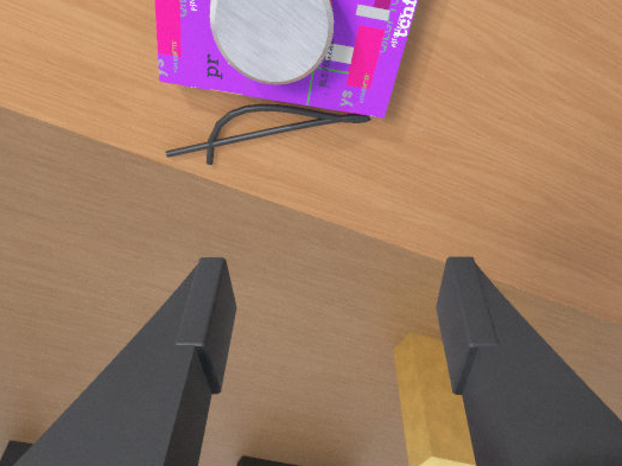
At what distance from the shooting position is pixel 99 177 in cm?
150.7

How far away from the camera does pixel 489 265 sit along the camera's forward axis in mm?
571

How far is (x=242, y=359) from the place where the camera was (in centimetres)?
215.5

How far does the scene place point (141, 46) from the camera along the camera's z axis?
407 mm

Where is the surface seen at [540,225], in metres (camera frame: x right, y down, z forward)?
(0.257, -0.008, 0.529)

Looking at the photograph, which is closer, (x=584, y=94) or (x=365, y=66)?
(x=365, y=66)

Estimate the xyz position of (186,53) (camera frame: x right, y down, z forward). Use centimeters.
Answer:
(-9.6, -13.9, 38.3)

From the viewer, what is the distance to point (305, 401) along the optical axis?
2.40m

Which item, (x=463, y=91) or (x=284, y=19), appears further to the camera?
(x=463, y=91)

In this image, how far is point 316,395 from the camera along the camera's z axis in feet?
7.73

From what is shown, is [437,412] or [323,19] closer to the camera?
[323,19]

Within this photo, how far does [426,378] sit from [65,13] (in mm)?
1761

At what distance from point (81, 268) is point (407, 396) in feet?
4.35

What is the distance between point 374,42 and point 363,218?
201 mm

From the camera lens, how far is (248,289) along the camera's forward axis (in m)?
1.84

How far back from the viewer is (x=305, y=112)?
43.7cm

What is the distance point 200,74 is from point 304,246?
1.31 metres
